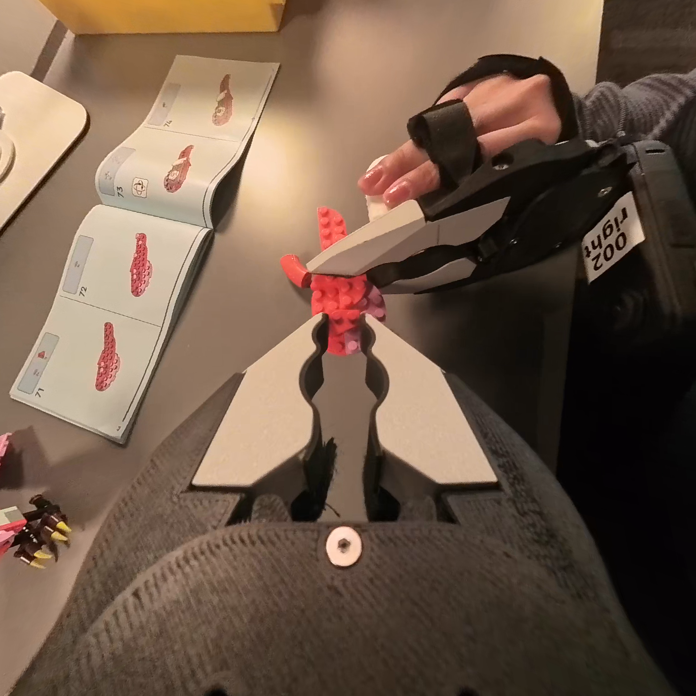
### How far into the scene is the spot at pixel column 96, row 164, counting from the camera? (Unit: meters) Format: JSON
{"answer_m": 0.303}

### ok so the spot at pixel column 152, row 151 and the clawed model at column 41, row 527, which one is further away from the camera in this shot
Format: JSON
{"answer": "spot at pixel column 152, row 151"}

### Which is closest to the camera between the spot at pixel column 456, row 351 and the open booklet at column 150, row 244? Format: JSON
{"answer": "spot at pixel column 456, row 351"}

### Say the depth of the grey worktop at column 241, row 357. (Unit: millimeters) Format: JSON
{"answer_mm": 238}

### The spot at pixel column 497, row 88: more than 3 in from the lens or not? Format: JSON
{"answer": true}

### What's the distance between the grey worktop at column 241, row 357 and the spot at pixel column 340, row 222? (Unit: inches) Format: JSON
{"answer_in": 5.3}

